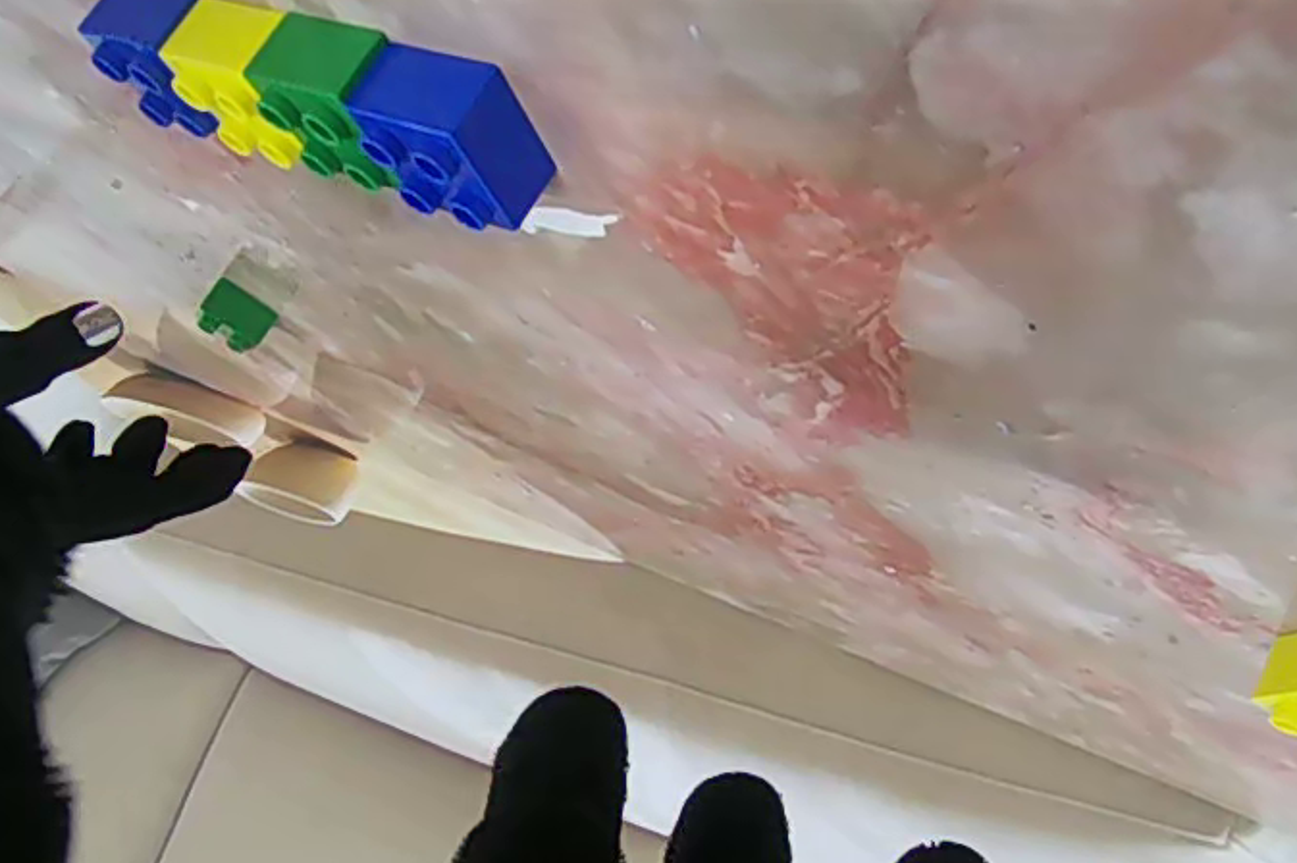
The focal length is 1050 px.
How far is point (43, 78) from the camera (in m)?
0.341
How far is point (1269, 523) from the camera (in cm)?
22.8
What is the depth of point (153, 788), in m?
0.703
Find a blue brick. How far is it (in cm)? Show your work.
Pixel: (432, 101)
Opposite edges: (382, 52), (523, 218)
Span in the image = √((523 − 382)² + (218 − 52)²) = 218 px
Real span ≈ 4.4 cm
Depth = focal length × real span / span in the image = 1050 × 4.4 / 218 = 21.2 cm
